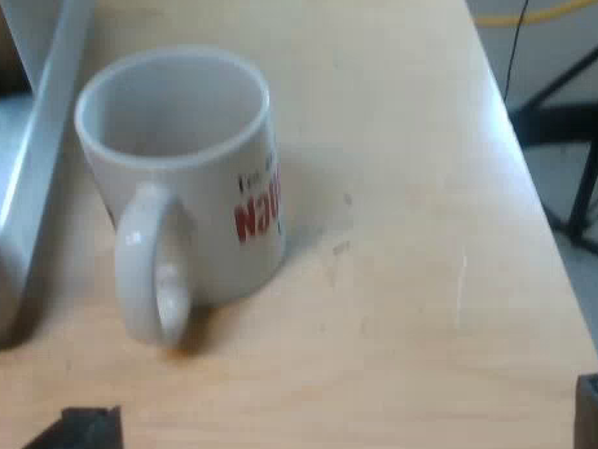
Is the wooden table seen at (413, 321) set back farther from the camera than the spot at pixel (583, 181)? Nope.
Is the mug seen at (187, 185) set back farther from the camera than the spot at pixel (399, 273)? Nope.
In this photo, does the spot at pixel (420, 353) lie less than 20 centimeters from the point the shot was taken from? Nope.
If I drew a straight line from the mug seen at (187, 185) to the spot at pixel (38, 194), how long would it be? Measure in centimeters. 11.6 centimeters.
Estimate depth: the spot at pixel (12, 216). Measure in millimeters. 370 millimeters.
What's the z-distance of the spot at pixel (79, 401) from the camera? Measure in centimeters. 35.1 centimeters.
